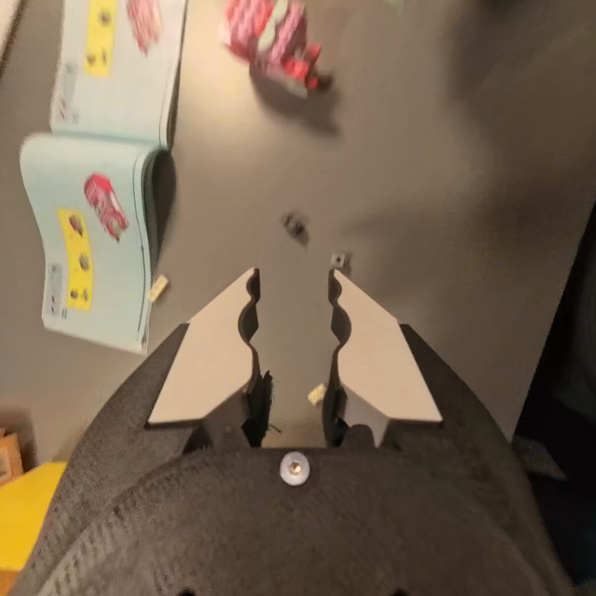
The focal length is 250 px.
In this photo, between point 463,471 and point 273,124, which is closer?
point 463,471

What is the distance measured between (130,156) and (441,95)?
23.4 centimetres

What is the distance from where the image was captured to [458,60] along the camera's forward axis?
16.7 centimetres

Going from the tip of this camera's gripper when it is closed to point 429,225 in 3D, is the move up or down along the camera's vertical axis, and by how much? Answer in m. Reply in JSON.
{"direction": "up", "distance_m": 0.037}

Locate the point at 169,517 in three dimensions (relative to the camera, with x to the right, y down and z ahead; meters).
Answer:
(-0.022, 0.038, 0.044)

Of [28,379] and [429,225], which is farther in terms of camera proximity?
[28,379]

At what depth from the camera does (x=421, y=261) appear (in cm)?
18.2

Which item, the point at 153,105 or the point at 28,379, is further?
the point at 28,379

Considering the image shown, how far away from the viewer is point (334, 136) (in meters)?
0.188

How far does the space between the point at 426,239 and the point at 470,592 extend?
0.590 feet

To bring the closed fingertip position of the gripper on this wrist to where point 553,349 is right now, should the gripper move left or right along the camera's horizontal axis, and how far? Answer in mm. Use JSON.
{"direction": "right", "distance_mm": 209}

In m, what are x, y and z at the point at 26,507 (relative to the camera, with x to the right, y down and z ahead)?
(-0.213, 0.164, 0.197)

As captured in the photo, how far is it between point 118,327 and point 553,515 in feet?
1.519

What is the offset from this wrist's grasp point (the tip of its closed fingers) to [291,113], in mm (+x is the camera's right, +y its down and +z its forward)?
(-5, -127, 40)

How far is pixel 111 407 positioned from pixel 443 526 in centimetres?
7.7

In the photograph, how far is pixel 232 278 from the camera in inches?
8.40

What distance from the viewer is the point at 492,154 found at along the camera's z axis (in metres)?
0.167

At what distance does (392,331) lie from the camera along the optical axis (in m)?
0.091

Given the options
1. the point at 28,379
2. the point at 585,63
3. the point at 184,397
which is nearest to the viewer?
the point at 184,397

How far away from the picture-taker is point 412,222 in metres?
0.181

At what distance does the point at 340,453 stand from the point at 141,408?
51mm

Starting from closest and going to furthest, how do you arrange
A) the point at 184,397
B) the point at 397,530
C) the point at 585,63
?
the point at 397,530, the point at 184,397, the point at 585,63

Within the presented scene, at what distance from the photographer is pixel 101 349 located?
24.8 centimetres

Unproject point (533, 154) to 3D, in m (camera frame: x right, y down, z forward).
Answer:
(0.153, -0.093, 0.163)

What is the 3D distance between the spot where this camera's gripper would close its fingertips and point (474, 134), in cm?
15.3

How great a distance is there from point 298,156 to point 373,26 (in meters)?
0.099

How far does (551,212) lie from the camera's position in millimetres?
163
